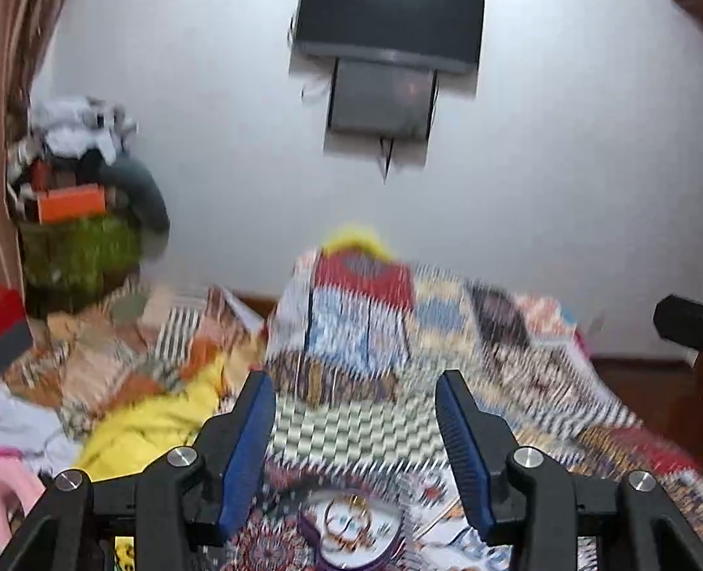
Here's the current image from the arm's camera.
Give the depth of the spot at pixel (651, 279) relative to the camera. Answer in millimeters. The spot at pixel (651, 279) sits about 1672 millimeters away.
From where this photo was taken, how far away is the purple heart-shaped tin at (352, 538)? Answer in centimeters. Around 32.0 centimeters.
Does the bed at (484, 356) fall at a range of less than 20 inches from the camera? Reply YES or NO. NO.
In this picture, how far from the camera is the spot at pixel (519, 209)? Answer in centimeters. It's 160.1 centimeters away.
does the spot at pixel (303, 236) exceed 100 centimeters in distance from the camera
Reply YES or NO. YES.
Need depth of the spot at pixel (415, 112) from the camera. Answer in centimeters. The camera is 142.3 centimeters from the spot at pixel (415, 112).
